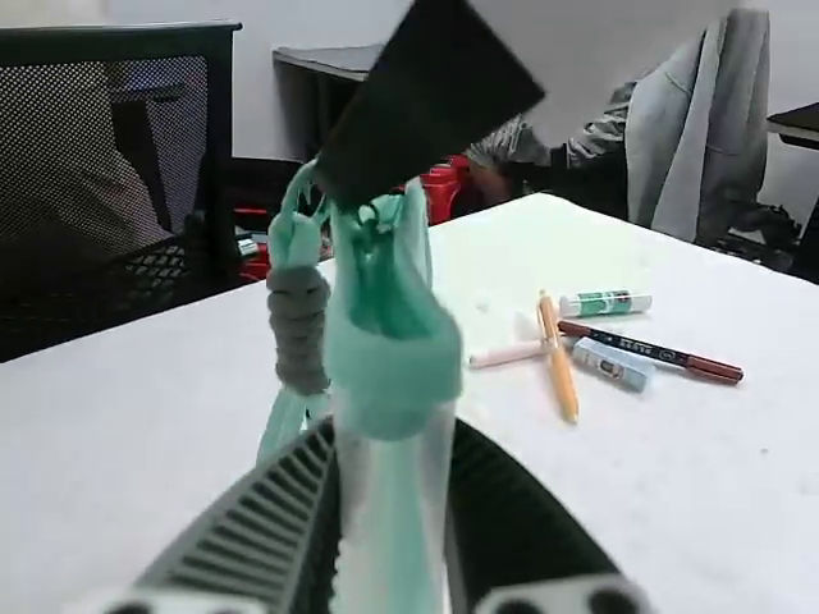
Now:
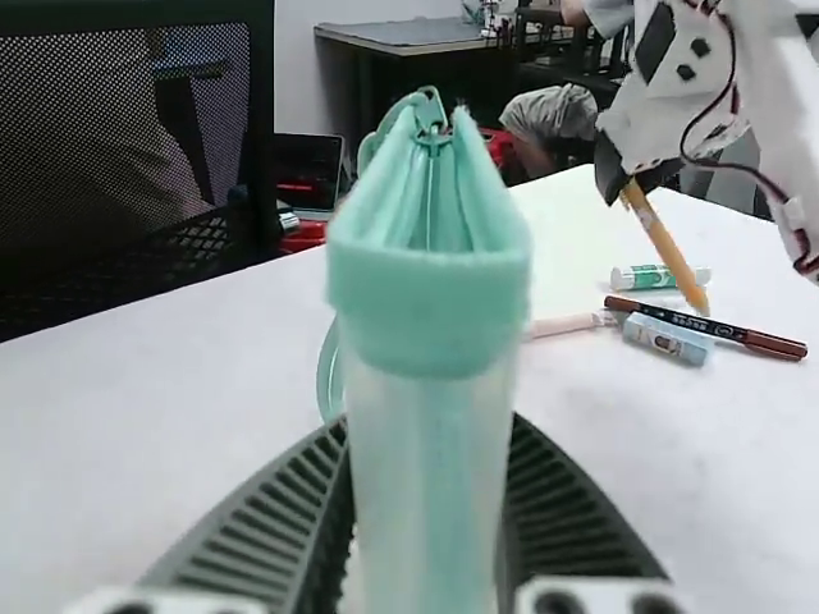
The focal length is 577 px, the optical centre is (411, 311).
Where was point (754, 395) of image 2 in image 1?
[692, 416]
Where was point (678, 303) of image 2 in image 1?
[624, 329]
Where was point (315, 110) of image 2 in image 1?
[273, 130]
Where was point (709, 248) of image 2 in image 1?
[651, 276]
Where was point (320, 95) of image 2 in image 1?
[279, 116]
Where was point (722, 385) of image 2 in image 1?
[663, 407]
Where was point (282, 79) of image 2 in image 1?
[240, 101]
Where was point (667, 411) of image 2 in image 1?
[613, 433]
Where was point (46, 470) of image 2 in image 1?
[4, 506]
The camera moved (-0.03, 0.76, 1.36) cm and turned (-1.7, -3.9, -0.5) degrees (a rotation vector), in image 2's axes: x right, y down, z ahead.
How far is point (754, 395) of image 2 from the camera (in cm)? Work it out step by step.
In image 1: (692, 416)
Lens distortion: small
Without the rotation = (692, 416) rotated by (1.7, 3.9, 0.5) degrees = (740, 405)
Parallax in x = 740 - 754 = -14 px
Pixels from centre = 740 - 411 = 329 px
Depth = (focal length * move right - pixels from centre * move ahead) / parallax = (577 * (-0.03) - 329 * 1.36) / (-14) = (-17.31 - 447.44) / (-14) = -464.75 / (-14) = 33.2 cm
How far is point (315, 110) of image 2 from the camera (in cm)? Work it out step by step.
In image 1: (273, 130)
Lens distortion: small
Without the rotation = (273, 130) rotated by (1.7, 3.9, 0.5) degrees = (314, 113)
Parallax in y = 113 - 110 = 3 px, too small to triangulate
Depth by eye ≈ 214.7 cm
